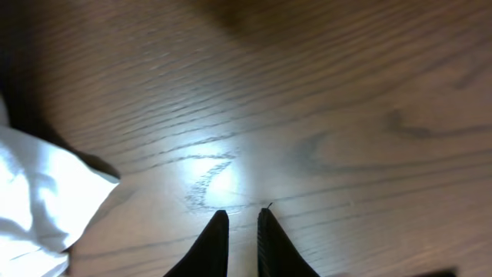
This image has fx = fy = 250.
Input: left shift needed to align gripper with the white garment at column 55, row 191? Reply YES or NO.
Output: YES.
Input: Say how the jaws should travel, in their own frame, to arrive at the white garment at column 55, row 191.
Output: Left: 0.152 m, down: 0.051 m, forward: 0.090 m.
